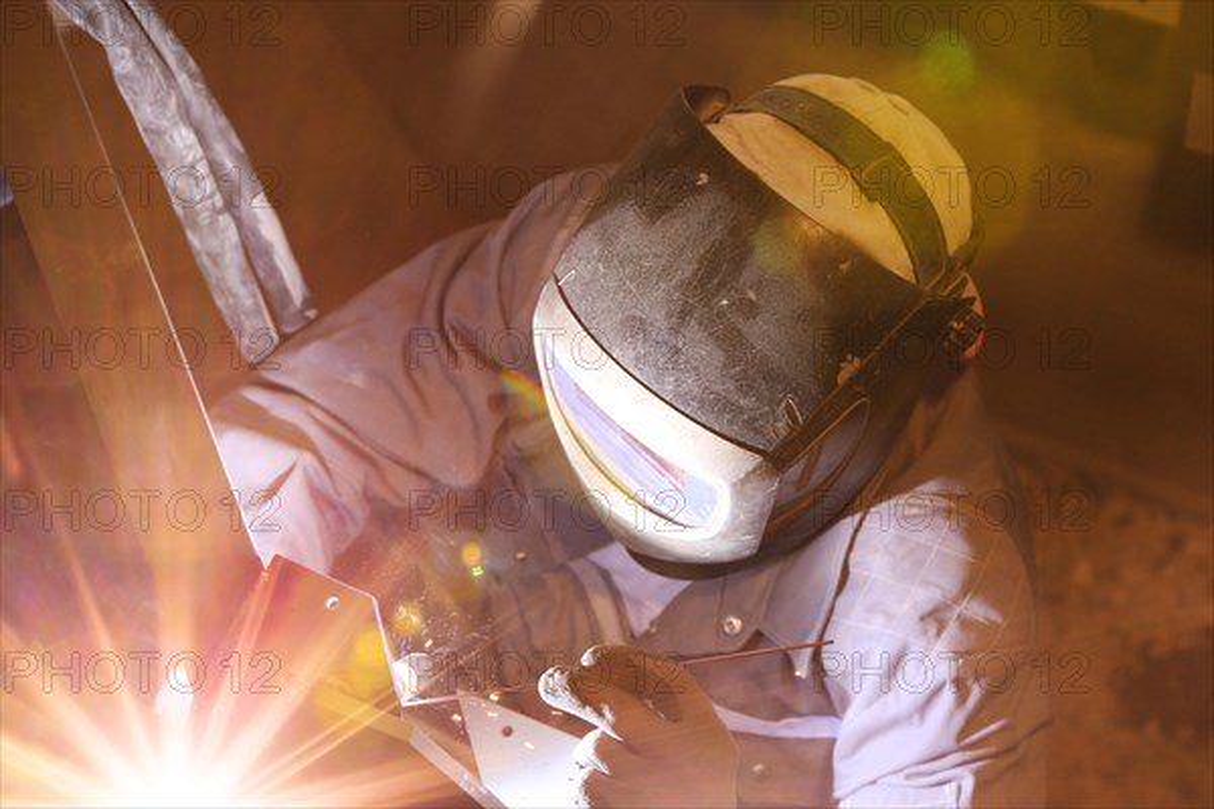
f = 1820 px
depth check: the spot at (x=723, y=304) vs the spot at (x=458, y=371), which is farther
spot at (x=458, y=371)

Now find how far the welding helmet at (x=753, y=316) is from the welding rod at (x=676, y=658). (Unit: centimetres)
24.4

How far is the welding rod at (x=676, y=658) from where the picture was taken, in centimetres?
119.7

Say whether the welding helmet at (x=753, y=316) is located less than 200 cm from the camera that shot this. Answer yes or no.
Yes.

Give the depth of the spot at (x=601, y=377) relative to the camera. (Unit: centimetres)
113.7

